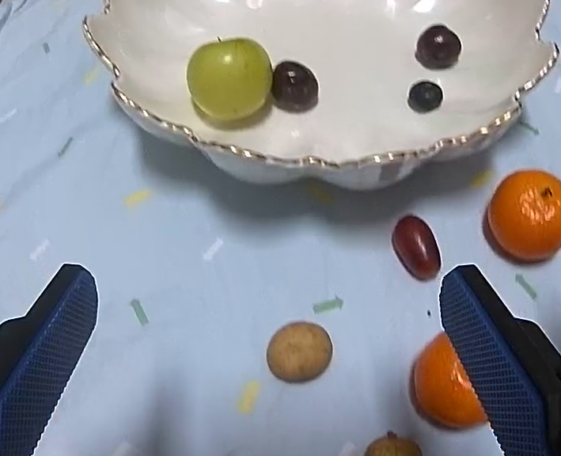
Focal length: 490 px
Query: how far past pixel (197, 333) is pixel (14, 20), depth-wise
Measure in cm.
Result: about 12 centimetres
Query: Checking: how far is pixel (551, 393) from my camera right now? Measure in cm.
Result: about 7 centimetres
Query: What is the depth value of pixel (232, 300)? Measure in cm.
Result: about 23 centimetres
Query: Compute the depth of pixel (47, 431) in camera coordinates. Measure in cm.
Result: about 19 centimetres
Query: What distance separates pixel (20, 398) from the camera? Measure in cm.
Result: about 7 centimetres
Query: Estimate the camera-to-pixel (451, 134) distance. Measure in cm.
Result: about 25 centimetres
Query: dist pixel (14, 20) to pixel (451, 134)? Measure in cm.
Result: about 36 centimetres
